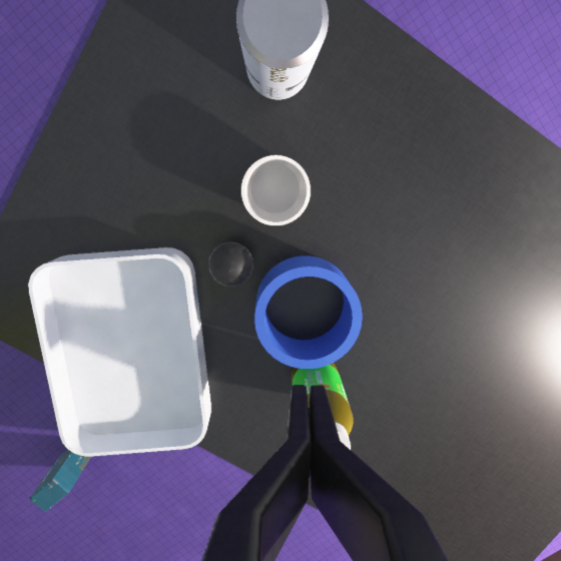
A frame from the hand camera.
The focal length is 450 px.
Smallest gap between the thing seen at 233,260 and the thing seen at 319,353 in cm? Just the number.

1.4

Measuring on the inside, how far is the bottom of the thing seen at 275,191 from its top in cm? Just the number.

4.3

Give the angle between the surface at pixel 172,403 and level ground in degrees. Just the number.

0

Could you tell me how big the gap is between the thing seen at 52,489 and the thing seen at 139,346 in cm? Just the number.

1.1

